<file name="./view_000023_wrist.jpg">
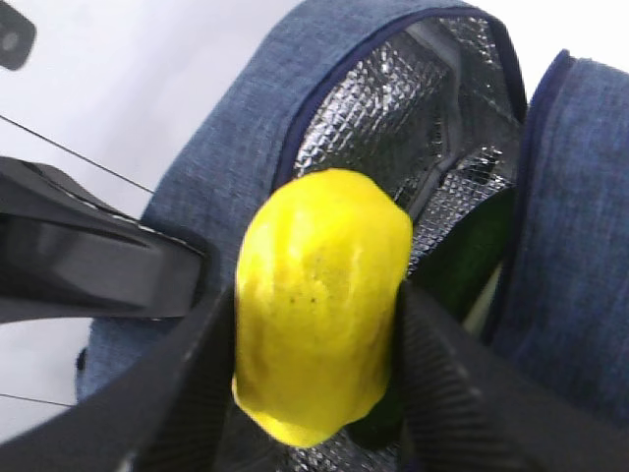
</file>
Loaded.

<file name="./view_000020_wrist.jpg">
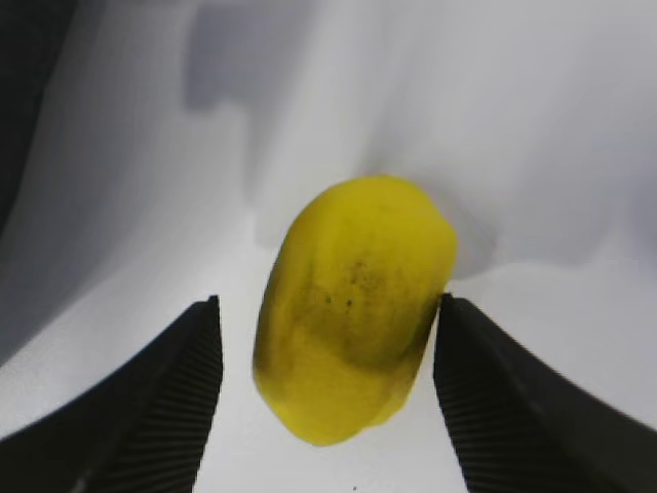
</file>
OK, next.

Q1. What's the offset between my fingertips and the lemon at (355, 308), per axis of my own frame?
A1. right by 0.7 cm, up by 0.9 cm, back by 0.3 cm

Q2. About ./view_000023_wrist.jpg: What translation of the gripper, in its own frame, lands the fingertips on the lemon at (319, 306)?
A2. right by 0.1 cm, up by 1.4 cm, back by 1.4 cm

